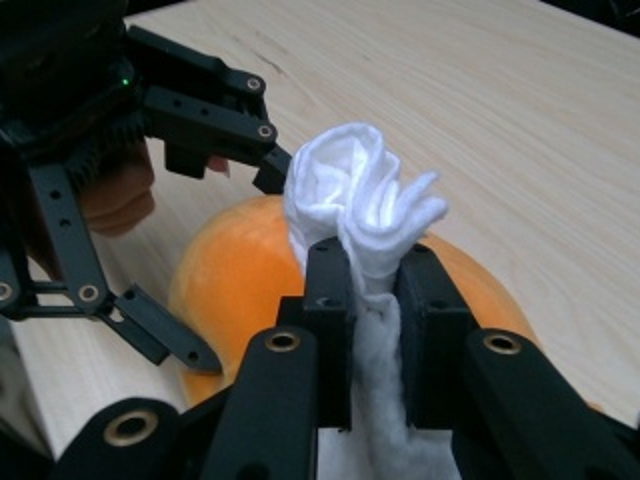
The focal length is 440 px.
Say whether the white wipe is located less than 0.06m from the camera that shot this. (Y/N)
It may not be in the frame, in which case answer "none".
N
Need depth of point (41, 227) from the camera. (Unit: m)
Around 0.151m.
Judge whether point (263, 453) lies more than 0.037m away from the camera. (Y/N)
Y
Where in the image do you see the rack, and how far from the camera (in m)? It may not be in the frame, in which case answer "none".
none
